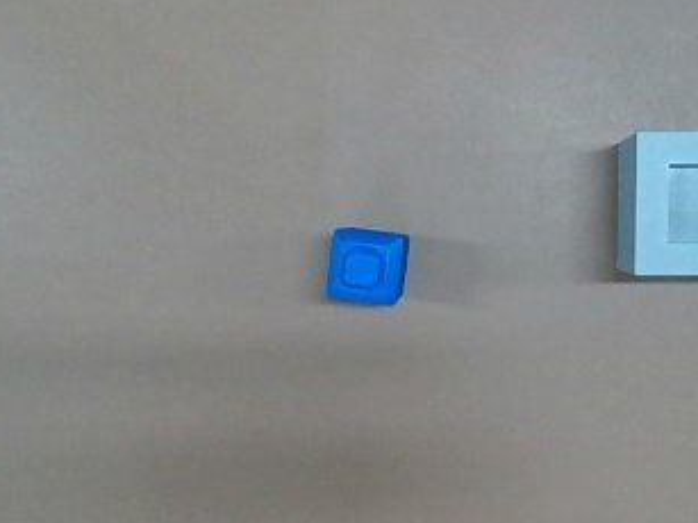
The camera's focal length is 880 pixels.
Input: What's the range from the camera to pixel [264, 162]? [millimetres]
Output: Around 655 mm.
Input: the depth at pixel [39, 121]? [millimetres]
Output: Its depth is about 679 mm.
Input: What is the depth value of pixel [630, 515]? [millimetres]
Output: 625 mm or so.
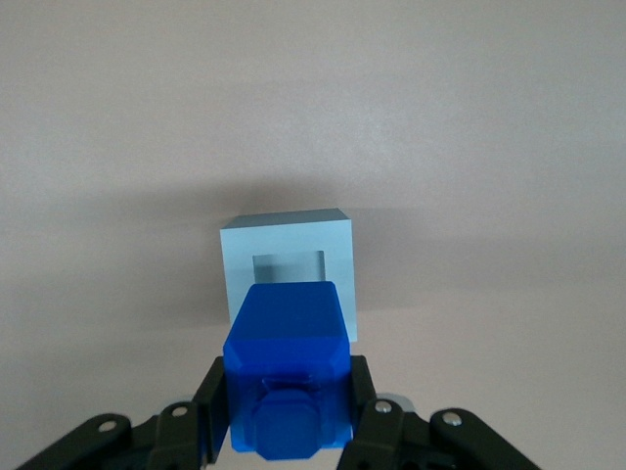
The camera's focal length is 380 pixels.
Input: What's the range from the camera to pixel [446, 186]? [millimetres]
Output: Around 344 mm.
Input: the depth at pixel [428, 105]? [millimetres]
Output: Its depth is about 330 mm.
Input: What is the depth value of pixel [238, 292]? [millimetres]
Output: 271 mm or so.
